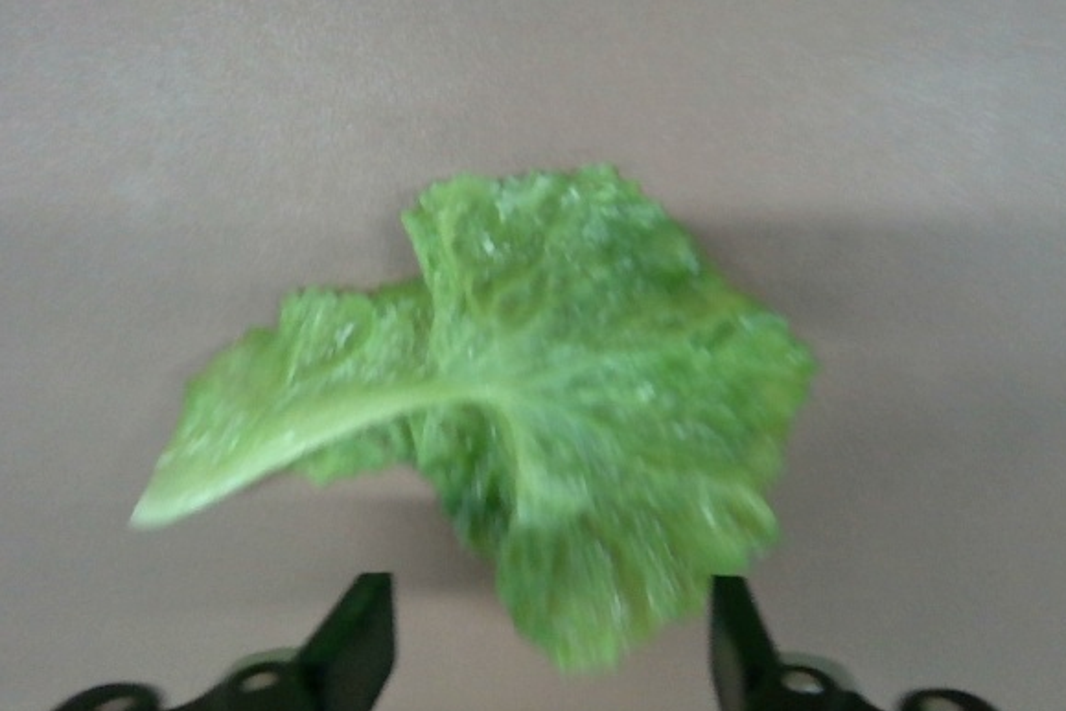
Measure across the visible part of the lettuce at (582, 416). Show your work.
Actual size ~ 14.0 cm
Endpoints: (280, 317), (772, 478)
Size in pixels = sqrt((772 - 280)**2 + (478 - 317)**2) = 518 px
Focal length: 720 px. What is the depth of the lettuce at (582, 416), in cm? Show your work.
Distance from the camera = focal length * actual size / size in pixels = 720 * 14.0 / 518 = 19.5 cm
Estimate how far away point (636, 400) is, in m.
0.19
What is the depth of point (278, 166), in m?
0.18
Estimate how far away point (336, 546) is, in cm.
20.8
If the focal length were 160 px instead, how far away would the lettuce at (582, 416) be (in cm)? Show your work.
Distance from the camera = focal length * actual size / size in pixels = 160 * 14.0 / 518 = 4.3 cm
